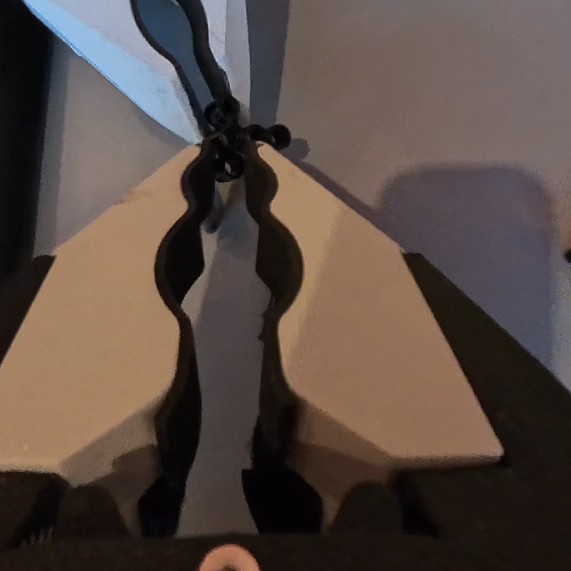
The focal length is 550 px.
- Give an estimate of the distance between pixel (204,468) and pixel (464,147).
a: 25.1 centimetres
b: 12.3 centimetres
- b
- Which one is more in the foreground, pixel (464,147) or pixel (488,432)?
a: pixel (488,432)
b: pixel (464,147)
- a
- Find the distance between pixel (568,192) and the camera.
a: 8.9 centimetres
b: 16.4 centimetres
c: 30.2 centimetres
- b
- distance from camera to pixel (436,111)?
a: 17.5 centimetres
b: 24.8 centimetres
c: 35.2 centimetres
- a
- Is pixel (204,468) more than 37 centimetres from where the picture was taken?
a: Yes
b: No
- b
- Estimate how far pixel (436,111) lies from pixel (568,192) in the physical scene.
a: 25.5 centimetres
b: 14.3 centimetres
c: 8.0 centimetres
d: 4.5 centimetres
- d
